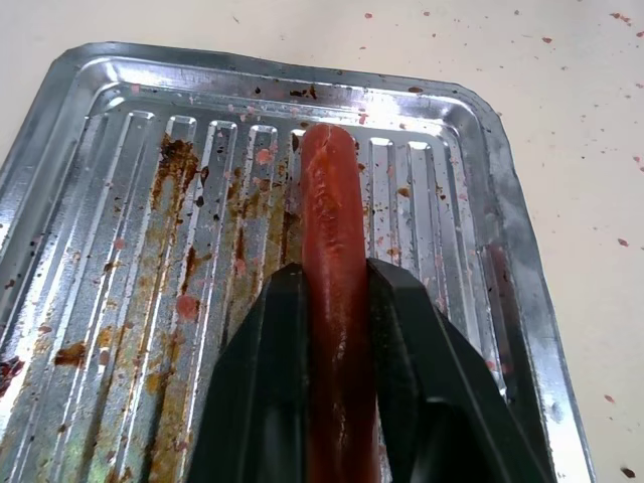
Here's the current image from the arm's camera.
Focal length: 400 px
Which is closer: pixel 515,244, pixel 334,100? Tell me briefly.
Pixel 515,244, I think.
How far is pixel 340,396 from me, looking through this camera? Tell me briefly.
Around 0.08 m.
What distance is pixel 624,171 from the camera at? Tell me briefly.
It's roughly 0.16 m from the lens.
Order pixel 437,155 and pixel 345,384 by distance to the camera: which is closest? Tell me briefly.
That's pixel 345,384.
